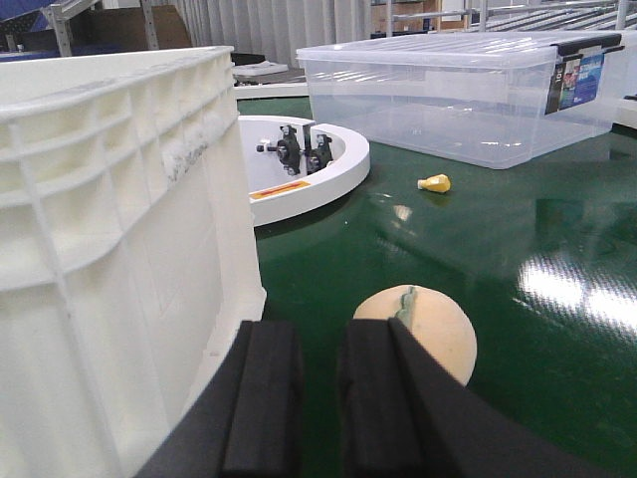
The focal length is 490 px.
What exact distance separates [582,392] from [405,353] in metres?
0.28

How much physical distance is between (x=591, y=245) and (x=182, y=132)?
0.44 metres

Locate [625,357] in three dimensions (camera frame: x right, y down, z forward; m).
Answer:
(0.217, 0.095, 0.351)

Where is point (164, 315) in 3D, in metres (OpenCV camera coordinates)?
(-0.072, 0.043, 0.233)

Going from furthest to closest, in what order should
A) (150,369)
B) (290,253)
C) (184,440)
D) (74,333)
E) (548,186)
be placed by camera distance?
(548,186) → (290,253) → (150,369) → (74,333) → (184,440)

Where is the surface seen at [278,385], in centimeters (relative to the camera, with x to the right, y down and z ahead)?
(-0.7, 2.9, 8.9)

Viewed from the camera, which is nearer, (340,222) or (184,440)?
(184,440)

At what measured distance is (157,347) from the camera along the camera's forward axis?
8.59 inches

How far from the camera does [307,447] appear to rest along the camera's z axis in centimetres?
27.6

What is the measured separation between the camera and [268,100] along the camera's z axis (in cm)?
157.1

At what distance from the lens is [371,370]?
0.10 meters

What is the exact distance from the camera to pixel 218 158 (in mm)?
340

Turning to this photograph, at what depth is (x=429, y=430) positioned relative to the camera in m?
0.08

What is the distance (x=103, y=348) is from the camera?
0.17m

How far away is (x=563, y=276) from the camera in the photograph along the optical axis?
455mm

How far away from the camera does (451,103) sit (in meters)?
0.81

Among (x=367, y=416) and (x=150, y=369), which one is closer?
(x=367, y=416)

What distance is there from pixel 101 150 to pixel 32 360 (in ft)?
0.23

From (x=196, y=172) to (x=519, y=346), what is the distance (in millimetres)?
259

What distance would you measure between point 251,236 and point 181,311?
0.13 meters

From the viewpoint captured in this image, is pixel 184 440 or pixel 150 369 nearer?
pixel 184 440

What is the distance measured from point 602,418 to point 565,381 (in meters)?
0.03

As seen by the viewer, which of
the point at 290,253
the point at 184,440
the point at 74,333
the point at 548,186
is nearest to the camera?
the point at 184,440
